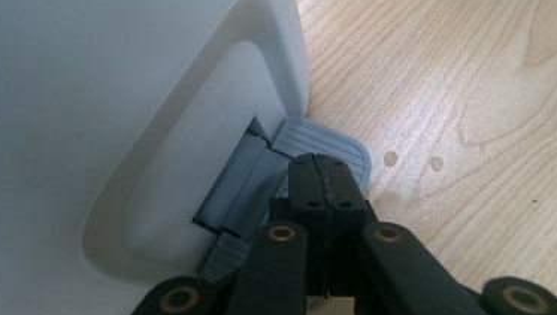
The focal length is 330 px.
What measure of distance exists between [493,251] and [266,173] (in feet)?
0.259

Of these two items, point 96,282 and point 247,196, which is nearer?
point 96,282

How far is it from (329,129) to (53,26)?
9.7cm

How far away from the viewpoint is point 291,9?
0.097 meters

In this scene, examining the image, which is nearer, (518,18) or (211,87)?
(211,87)

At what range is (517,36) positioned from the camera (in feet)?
0.437

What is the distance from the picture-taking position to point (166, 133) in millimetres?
71

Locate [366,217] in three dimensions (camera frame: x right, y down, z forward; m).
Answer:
(0.021, 0.014, 0.076)

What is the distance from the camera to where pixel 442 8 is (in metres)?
0.148

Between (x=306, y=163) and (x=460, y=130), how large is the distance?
6.9cm

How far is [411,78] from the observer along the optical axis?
0.137 metres

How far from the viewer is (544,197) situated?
0.107 m

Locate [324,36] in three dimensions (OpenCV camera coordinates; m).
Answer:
(0.022, -0.058, 0.156)

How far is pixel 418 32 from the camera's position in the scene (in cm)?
14.5

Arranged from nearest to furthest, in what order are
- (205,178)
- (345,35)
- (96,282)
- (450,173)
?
(96,282) < (205,178) < (450,173) < (345,35)

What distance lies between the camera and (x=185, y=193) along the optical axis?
0.088 m

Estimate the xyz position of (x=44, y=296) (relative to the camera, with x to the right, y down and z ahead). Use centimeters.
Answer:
(-3.9, 2.3, 5.3)

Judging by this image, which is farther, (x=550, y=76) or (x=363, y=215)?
(x=550, y=76)

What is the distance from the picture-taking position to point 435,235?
0.110 meters

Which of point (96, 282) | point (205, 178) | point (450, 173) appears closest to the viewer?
point (96, 282)

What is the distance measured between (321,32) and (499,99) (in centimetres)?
8.2

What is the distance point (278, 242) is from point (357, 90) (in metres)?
0.093

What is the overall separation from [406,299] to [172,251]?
66 millimetres
